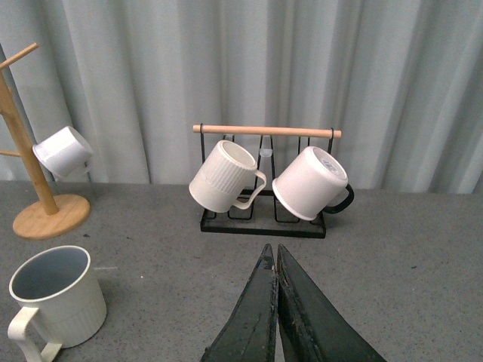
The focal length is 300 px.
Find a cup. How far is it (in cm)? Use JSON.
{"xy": [59, 314], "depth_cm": 32.3}
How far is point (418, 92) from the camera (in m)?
0.597
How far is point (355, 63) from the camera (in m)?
0.583
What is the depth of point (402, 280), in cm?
44.9
